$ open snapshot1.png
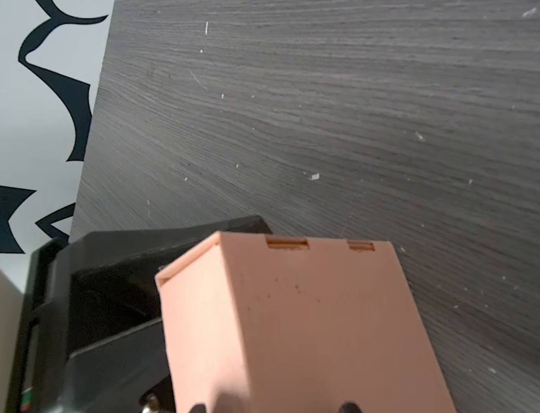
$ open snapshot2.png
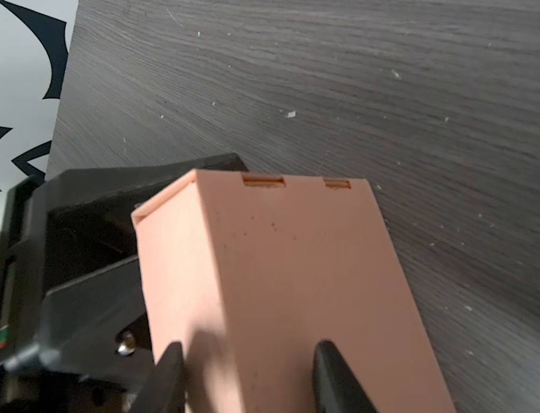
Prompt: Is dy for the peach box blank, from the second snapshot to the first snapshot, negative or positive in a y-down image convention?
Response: positive

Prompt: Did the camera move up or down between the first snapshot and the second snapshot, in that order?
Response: down

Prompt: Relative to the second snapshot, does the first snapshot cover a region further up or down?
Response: up

